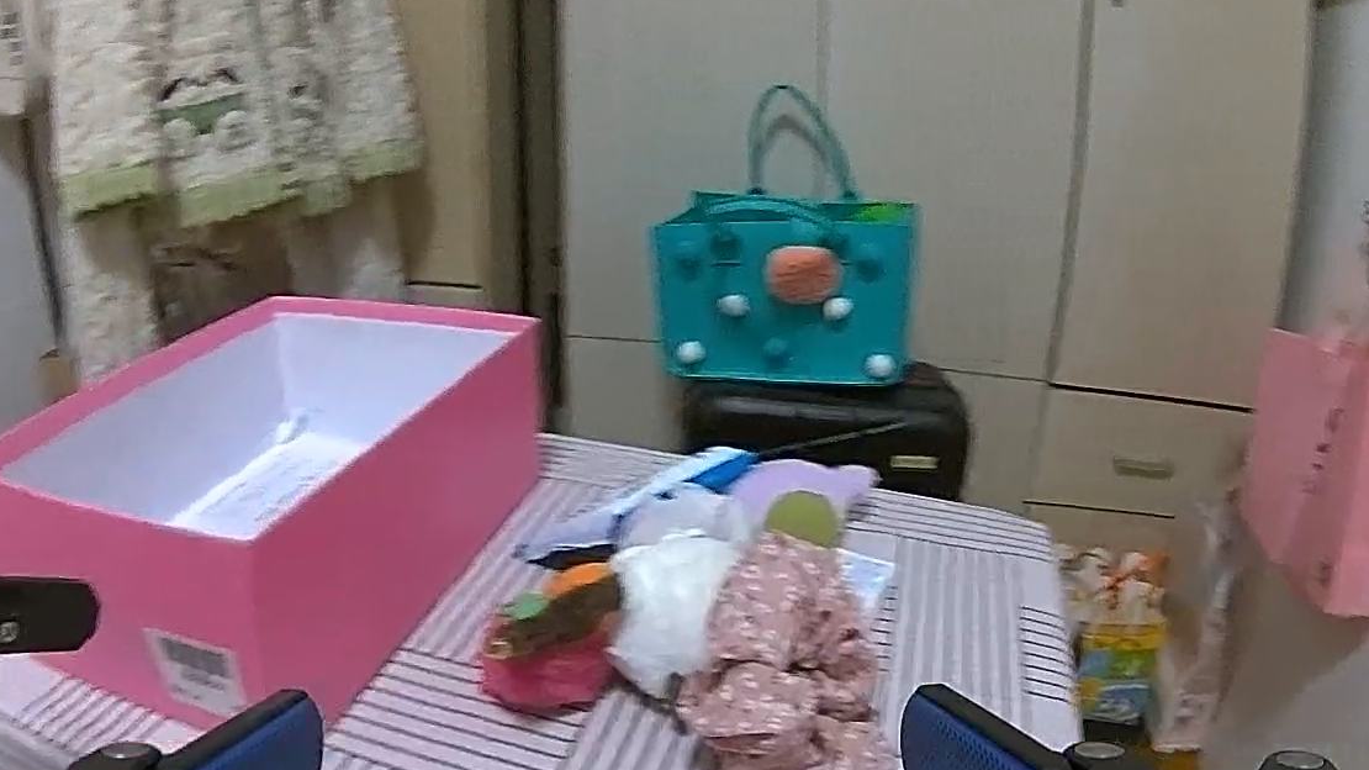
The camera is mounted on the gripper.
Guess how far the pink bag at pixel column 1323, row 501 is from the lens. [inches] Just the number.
29.5
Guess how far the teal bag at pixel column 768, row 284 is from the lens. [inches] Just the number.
38.5
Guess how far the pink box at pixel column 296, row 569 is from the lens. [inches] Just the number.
13.1
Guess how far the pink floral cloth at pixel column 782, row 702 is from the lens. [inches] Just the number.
12.4
